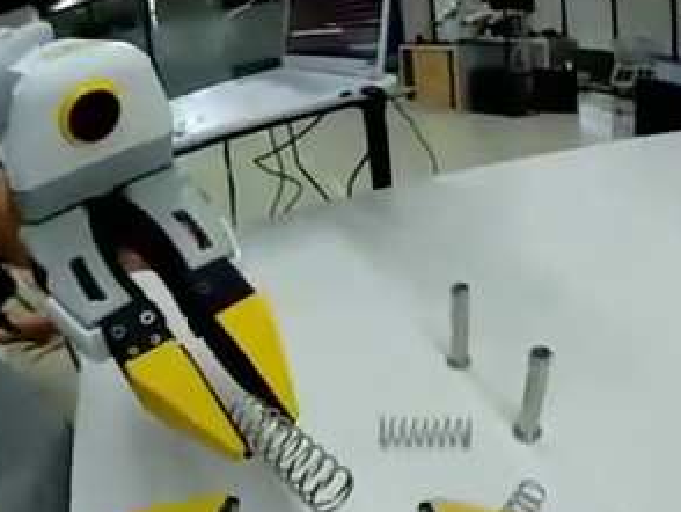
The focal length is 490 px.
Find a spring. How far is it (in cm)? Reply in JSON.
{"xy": [399, 429], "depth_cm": 27.3}
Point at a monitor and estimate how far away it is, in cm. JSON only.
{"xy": [337, 12], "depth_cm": 56.5}
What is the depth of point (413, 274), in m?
0.431
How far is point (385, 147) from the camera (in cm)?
74.9
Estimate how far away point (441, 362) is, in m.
0.319
